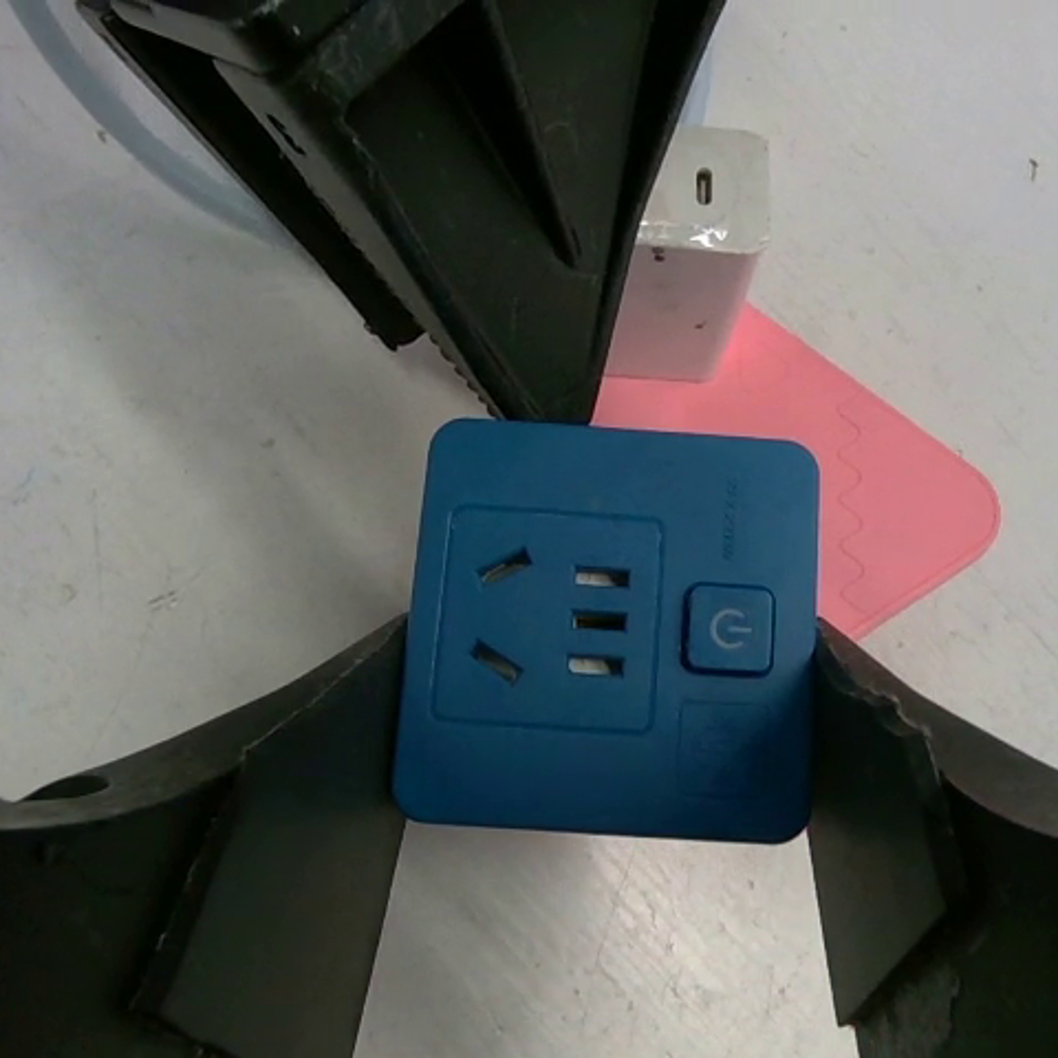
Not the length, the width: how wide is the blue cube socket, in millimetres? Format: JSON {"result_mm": 57}
